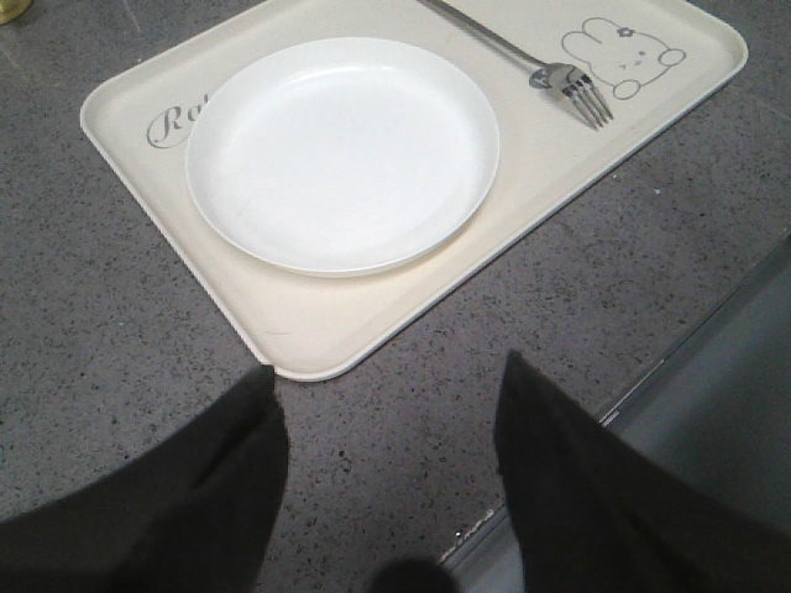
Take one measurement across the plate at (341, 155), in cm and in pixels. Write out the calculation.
True size ~ 18.3 cm
Edges: (187, 156), (498, 156)
Apparent size = 498 - 187 = 311 px
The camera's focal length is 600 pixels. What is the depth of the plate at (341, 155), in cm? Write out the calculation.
Distance = focal length * true size / apparent size = 600 * 18.3 / 311 = 35.3 cm
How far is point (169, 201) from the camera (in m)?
0.361
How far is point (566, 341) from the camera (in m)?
0.304
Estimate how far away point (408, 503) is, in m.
0.266
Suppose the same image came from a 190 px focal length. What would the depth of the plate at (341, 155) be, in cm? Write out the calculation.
Distance = focal length * true size / apparent size = 190 * 18.3 / 311 = 11.2 cm
